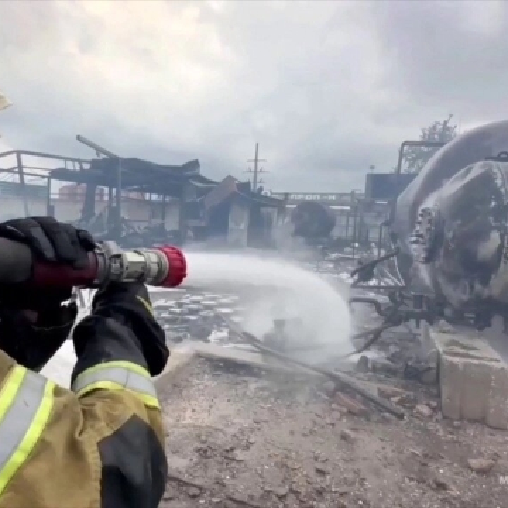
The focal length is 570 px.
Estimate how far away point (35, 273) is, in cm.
120.8
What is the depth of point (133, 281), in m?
1.381
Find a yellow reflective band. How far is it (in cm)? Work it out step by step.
Location: (117, 381)
Opposite edges: (78, 376), (153, 385)
Size in the image = √((153 − 78)² + (385 − 376)²) = 76 px
True size ≈ 14.4 cm
Depth = focal length × true size ÷ size in the image = 570 × 14.4 ÷ 76 = 108.0 cm
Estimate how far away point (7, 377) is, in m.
0.886
